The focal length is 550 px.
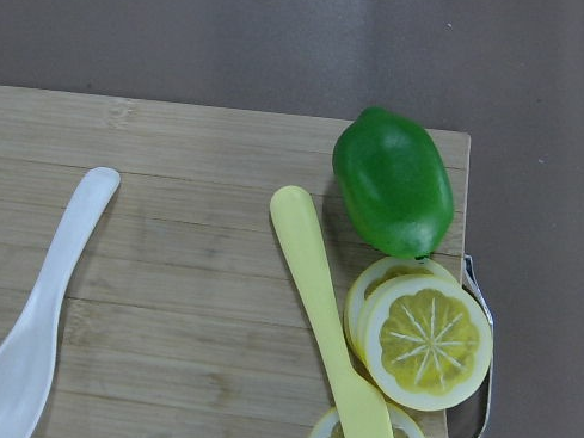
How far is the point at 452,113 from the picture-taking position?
1.008 ft

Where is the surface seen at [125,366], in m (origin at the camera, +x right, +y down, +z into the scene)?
(-0.083, 0.074, 0.277)

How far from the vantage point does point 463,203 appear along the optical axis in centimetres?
28.6

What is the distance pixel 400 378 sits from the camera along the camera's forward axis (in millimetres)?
256

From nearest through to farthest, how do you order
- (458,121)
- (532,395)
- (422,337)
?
(422,337)
(532,395)
(458,121)

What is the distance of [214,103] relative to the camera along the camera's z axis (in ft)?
1.025

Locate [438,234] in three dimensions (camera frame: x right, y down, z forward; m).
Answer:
(0.065, 0.007, 0.247)

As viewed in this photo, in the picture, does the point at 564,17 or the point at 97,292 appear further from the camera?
the point at 564,17

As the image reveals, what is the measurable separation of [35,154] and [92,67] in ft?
0.206

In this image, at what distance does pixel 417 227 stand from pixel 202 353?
0.123 m

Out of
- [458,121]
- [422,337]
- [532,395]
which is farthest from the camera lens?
[458,121]

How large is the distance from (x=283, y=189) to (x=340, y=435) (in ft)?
0.395

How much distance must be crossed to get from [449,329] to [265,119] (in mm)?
140

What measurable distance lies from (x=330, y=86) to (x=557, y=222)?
0.468 ft

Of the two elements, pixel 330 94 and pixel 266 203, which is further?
pixel 330 94

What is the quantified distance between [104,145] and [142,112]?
27 mm

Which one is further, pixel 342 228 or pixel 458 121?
pixel 458 121

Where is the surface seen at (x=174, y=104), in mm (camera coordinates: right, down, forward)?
(-64, -63, 298)

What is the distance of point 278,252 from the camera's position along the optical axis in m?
0.283

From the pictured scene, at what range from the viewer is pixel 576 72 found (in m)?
0.309

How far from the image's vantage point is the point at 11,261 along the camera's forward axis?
11.30 inches

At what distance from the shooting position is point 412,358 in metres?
0.257

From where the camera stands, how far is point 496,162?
0.302 m
